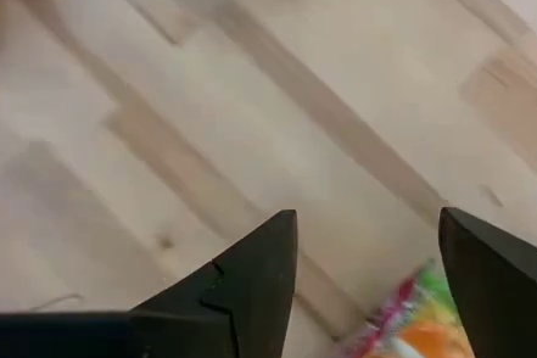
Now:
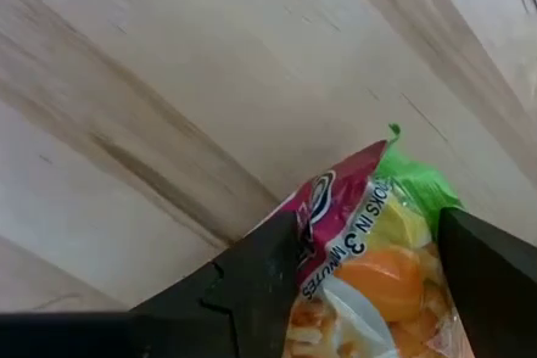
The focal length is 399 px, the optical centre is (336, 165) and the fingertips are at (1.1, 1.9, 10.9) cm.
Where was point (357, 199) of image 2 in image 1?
[408, 293]
